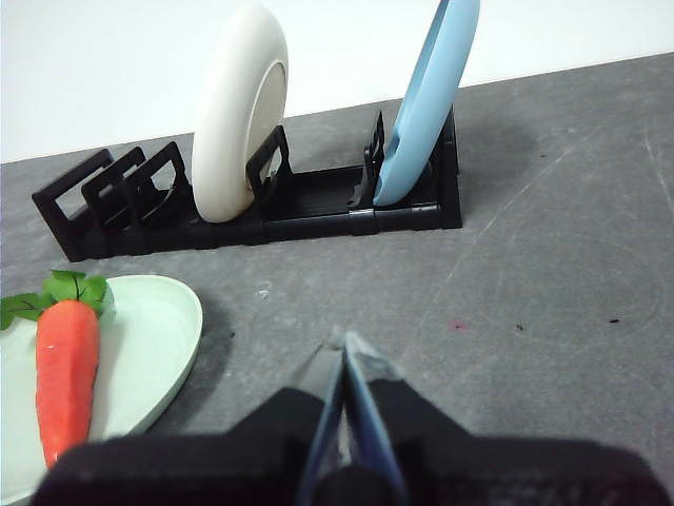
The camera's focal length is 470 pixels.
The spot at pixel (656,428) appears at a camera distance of 22.0 cm.
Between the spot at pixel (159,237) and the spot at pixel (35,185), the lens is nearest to the spot at pixel (159,237).
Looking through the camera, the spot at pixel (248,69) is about 35.9 cm away.
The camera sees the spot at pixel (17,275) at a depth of 49.6 cm.
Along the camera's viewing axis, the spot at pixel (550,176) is 43.7 cm out.
